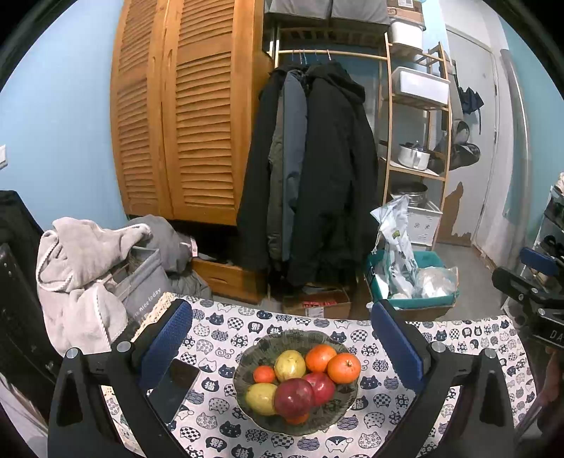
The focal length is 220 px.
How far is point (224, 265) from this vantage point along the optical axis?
95.8cm

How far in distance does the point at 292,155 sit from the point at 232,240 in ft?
1.92

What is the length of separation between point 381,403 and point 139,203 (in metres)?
1.21

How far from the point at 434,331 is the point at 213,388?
570mm

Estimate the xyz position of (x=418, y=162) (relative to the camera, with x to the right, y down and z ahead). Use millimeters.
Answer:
(573, -313, 730)

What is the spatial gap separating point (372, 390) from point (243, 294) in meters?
0.77

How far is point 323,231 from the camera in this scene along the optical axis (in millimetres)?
659

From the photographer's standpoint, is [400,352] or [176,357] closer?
[400,352]

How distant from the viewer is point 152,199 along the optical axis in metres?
0.88

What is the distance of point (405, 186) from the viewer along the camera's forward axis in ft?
2.97

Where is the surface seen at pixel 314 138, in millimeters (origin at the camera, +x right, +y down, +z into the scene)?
(99, -287, 579)

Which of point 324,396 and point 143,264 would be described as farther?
point 143,264

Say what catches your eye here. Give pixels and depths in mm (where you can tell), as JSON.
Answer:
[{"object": "dark patterned bowl", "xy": [338, 412], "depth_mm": 308}, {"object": "black phone", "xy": [176, 388], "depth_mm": 337}, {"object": "cat-print tablecloth", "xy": [468, 336]}, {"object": "cardboard box", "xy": [317, 303], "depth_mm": 910}, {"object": "small tangerine", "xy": [264, 374], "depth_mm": 370}]

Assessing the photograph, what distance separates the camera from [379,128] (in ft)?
3.02

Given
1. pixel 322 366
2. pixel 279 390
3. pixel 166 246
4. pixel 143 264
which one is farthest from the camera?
pixel 166 246

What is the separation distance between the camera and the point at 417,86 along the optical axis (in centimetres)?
53.9

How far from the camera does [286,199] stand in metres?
0.65

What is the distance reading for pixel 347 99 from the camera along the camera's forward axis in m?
0.59
